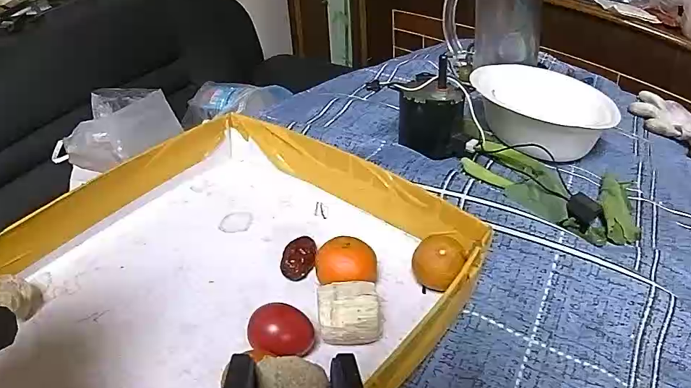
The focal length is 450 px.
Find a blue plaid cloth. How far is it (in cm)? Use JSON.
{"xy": [661, 372], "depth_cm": 18.2}
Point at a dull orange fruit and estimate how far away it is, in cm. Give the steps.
Position in the image: (436, 261)
Edge pixels: (421, 284), (452, 237)
Apparent size = √((452 − 421)² + (284 − 237)²) = 56 px
Actual size ≈ 3.2 cm
Depth = focal length × actual size ÷ apparent size = 450 × 3.2 ÷ 56 = 25.7 cm
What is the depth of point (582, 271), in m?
0.229
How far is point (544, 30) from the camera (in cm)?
70.2
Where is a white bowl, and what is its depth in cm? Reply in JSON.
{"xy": [545, 108], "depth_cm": 37.7}
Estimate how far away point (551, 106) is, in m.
0.373
